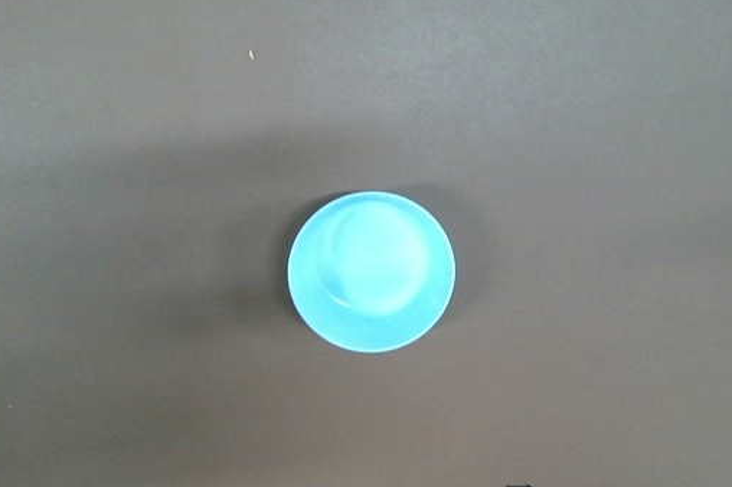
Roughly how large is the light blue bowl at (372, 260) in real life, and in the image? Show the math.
Physical span ≈ 12.1 cm
Edge pixels: (288, 272), (454, 272)
Span in pixels = 454 − 288 = 166 px
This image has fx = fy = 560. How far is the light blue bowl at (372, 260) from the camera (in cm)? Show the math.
Depth = focal length × physical span ÷ span in pixels = 560 × 12.1 ÷ 166 = 40.8 cm
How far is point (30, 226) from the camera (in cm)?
42.6
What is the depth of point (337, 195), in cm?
42.3
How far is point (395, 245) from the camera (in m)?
0.422
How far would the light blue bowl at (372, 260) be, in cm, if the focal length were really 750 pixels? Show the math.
Depth = focal length × physical span ÷ span in pixels = 750 × 12.1 ÷ 166 = 54.7 cm
